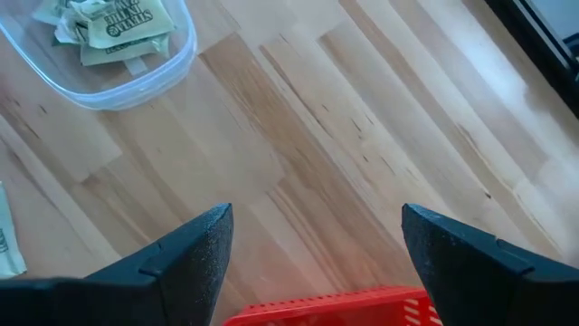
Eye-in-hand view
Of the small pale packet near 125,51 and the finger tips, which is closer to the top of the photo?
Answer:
The small pale packet near 125,51 is closer to the top edge than the finger tips.
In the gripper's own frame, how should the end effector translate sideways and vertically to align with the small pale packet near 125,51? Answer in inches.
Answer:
The alignment correction needed for the small pale packet near 125,51 in the gripper's own frame is 5.4 inches to the left and 2.3 inches up.
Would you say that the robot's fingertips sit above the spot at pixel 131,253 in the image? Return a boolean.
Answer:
True.
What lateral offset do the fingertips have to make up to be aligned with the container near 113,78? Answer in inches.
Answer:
5.7 inches to the left to line up with the container near 113,78.
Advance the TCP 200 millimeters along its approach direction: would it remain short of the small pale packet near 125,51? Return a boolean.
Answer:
false
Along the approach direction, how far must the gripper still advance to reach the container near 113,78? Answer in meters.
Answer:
Estimated 0.131 meters.
